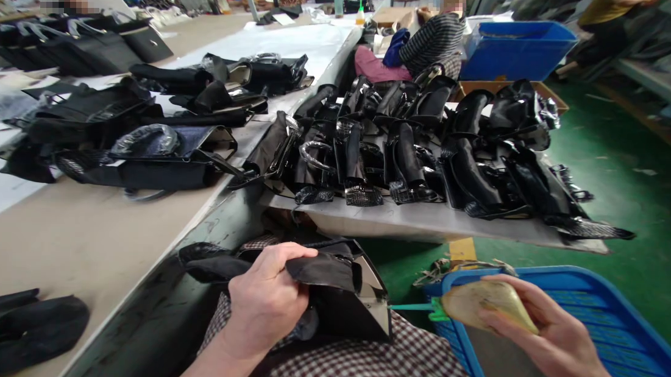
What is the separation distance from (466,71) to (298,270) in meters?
1.888

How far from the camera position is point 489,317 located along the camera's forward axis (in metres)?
0.193

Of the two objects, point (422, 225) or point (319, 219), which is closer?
point (422, 225)

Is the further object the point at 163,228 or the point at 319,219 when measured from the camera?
the point at 319,219

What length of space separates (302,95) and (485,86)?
1282mm

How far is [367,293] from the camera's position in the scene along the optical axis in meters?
0.286

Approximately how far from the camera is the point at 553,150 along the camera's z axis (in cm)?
135.7

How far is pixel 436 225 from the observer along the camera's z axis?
479 mm

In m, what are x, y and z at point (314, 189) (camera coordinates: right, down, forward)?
(-0.053, 0.004, 0.490)

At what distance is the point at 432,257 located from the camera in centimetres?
100.6

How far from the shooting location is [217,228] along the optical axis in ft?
1.369

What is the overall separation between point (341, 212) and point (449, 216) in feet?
0.938

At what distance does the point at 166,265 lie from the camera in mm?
318

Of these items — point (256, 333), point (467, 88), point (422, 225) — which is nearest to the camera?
point (256, 333)

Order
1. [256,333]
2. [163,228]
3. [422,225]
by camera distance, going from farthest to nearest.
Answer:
[422,225]
[163,228]
[256,333]

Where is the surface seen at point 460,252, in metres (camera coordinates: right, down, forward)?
(0.689, 0.471, 1.030)

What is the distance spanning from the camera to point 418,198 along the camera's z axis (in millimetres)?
430

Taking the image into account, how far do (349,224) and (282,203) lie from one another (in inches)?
12.62

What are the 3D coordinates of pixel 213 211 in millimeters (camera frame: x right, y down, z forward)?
(-255, 66, 397)

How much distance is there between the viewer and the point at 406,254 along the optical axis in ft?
3.417

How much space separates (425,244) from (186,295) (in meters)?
1.078

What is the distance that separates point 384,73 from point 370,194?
122.8 centimetres

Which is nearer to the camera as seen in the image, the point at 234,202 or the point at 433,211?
the point at 234,202
